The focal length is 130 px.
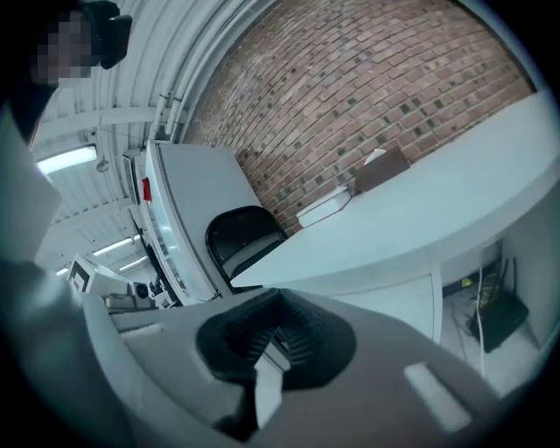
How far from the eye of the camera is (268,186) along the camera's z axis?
0.885 metres

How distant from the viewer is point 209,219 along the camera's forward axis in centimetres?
56.9

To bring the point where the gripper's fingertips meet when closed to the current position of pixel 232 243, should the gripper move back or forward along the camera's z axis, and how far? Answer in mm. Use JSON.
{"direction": "forward", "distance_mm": 452}

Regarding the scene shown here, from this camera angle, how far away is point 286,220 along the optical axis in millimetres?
881

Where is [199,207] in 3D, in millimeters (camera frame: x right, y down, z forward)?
(-374, -74, 559)

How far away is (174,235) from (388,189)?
75.5 cm

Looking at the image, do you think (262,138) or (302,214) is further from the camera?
(262,138)

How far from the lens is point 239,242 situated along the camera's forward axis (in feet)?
1.906

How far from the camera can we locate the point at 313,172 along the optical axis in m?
0.689

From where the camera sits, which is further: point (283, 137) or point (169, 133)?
point (169, 133)

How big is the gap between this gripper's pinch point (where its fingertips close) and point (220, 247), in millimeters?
481

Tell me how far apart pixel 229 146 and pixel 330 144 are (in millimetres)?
820

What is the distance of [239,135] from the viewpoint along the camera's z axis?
35.18 inches

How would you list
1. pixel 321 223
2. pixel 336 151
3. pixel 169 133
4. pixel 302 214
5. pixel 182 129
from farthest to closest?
pixel 182 129 > pixel 169 133 > pixel 336 151 > pixel 302 214 > pixel 321 223

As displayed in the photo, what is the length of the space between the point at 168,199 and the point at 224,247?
0.329 m

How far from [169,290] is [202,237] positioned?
1819mm

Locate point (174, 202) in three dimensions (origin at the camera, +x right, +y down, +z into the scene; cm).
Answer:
(-46.4, -9.3, 48.7)

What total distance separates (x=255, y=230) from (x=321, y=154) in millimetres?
528

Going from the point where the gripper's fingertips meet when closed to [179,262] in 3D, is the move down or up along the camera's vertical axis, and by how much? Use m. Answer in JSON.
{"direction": "down", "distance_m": 0.139}

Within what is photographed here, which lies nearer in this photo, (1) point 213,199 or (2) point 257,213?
(1) point 213,199

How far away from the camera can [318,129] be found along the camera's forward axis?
59.8 cm

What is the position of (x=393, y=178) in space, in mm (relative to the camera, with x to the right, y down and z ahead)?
(403, -161, 378)

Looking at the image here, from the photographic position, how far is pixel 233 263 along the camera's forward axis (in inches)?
21.07

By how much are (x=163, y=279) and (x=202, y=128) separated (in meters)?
1.999

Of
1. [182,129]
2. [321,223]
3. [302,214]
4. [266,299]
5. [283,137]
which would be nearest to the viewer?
[266,299]

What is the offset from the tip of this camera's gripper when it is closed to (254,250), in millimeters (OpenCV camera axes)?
(-124, 80, 536)

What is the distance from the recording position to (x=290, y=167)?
2.468ft
